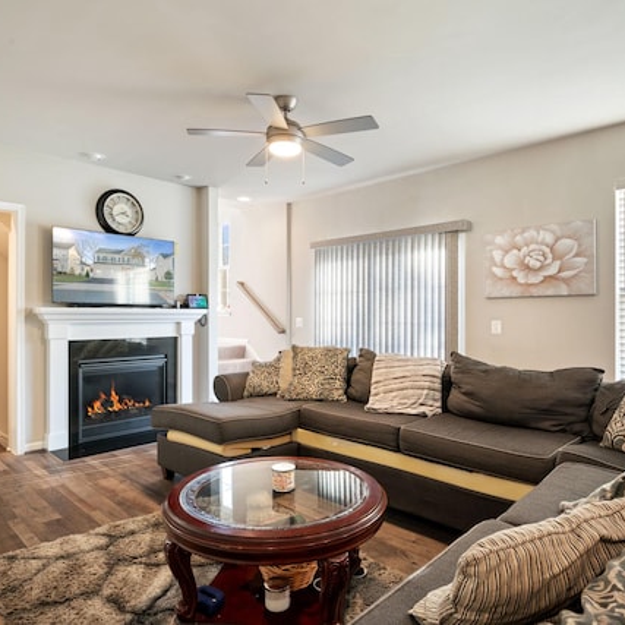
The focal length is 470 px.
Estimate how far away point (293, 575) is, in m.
1.688
